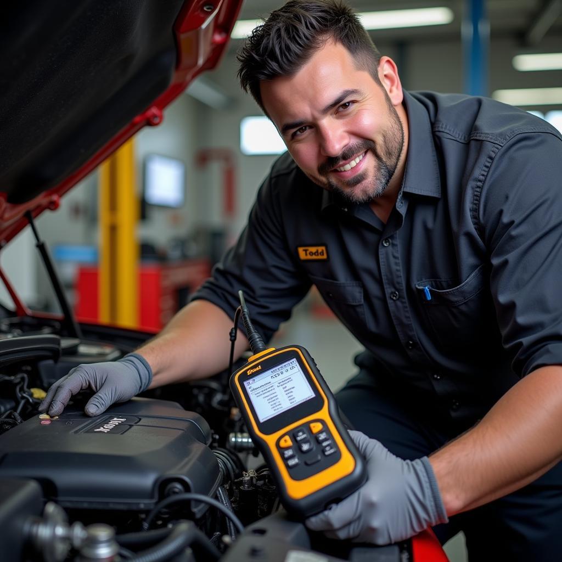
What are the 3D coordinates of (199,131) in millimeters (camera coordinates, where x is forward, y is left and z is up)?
(9664, 1360, 2486)

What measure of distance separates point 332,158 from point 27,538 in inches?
31.2

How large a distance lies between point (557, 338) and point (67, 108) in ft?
2.96

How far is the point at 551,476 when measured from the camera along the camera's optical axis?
44.0 inches

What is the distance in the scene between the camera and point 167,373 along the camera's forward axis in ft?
3.83

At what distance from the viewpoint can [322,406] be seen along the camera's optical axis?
2.55 feet

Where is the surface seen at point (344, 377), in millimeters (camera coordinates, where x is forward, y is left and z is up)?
(4047, -447, -677)

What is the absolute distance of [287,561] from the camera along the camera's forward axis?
1.85 ft

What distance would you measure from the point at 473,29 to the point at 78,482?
4383 millimetres

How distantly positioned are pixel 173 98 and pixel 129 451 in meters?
0.97

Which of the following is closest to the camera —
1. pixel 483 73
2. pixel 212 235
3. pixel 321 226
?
pixel 321 226

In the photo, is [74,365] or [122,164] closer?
[74,365]

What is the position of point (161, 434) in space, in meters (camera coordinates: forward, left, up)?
(0.78, 0.16, -0.21)

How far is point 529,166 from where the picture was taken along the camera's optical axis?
990mm

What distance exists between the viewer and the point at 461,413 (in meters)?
1.21

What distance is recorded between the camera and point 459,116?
1.19 meters

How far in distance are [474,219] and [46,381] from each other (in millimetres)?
879

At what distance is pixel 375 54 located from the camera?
1194 millimetres

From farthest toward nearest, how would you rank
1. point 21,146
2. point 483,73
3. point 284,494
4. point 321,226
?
point 483,73, point 321,226, point 21,146, point 284,494

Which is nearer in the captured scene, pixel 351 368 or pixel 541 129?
pixel 541 129

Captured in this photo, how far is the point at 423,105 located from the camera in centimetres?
128

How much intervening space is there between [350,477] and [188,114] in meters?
9.22

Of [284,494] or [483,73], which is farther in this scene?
[483,73]
